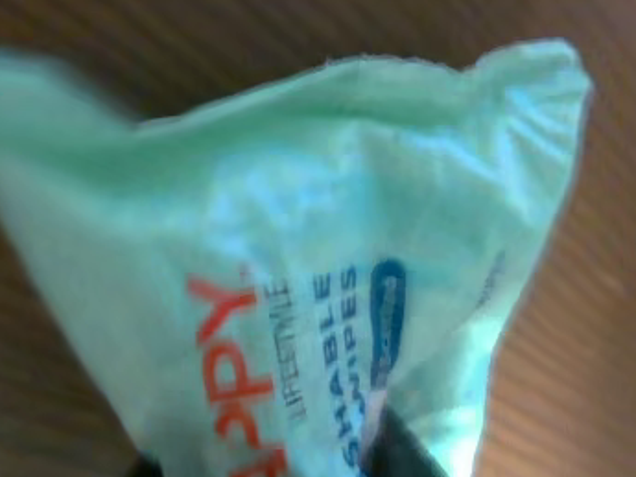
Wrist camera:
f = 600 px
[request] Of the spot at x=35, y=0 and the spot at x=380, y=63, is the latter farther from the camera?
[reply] yes
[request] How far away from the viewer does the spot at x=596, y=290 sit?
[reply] 14.0 cm
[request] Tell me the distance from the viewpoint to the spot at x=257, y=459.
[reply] 7.2 cm
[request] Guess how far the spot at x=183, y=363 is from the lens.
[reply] 7.3 cm
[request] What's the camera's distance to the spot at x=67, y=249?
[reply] 7.2 cm
